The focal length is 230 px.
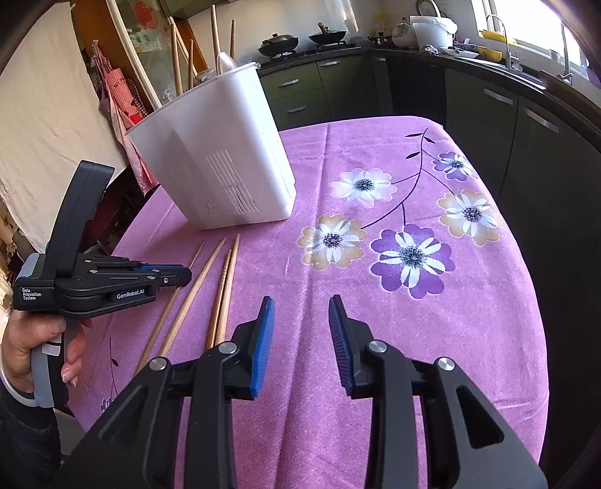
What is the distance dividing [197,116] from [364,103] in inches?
69.58

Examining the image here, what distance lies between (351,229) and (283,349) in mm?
120

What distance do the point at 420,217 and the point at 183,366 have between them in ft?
0.699

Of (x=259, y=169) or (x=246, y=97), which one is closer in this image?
(x=246, y=97)

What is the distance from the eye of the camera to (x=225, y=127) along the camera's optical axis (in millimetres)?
160

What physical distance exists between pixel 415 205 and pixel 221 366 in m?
0.214

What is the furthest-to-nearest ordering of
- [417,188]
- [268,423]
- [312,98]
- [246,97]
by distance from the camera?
1. [312,98]
2. [417,188]
3. [246,97]
4. [268,423]

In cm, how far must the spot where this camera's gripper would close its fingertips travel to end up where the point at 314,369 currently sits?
4.7

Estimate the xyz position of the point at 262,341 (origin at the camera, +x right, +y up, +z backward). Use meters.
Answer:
(-0.014, -0.036, -0.085)

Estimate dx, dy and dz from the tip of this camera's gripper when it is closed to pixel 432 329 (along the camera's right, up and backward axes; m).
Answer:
(0.091, -0.019, -0.003)

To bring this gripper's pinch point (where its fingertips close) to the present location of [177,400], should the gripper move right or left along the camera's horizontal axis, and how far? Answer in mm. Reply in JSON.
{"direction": "left", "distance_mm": 41}

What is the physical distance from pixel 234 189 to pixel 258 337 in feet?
0.542

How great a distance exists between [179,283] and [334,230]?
6.43 inches

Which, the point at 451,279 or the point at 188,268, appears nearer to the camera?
the point at 451,279

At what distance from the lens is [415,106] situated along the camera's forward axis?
3.173 feet

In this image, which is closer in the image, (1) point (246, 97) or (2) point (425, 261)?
(1) point (246, 97)

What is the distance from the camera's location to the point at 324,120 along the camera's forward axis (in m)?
1.586

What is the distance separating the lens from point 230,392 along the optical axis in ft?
0.199

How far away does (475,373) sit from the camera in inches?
3.99

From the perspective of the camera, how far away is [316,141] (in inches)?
13.77

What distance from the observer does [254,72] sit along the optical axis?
0.501 feet

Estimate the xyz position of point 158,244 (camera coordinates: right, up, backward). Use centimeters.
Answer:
(-20.6, 0.6, -29.6)

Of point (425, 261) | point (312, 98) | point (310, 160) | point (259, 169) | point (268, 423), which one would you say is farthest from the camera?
point (312, 98)

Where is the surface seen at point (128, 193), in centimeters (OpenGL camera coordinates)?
(-151.6, 48.6, -161.6)

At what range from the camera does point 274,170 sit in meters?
0.200

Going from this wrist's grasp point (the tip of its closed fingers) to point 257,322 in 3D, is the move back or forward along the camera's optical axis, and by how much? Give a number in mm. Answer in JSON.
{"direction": "back", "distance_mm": 34}

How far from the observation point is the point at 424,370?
7.0 cm
